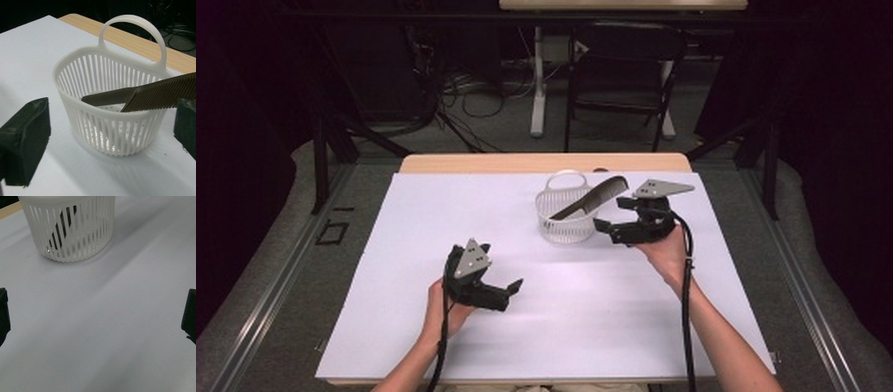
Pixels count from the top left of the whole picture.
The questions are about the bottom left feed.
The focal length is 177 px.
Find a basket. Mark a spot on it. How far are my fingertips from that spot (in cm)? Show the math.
Where the fingertips would meet: pixel (99, 304), depth: about 11.2 cm
Basket: pixel (69, 229), depth: about 20.3 cm
Ahead = object depth - fingertip depth = 20.3 - 11.2 = 9.1 cm
Right of the fingertips: about -2.5 cm
Down from the fingertips: about -8.1 cm
Distance = sqrt(ahead^2 + right^2 + down^2) = sqrt(9.1^2 + (-2.5)^2 + (-8.1)^2) = 12.4 cm
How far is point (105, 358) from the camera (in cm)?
15.7
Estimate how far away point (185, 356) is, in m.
0.15
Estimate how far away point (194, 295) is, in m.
0.08
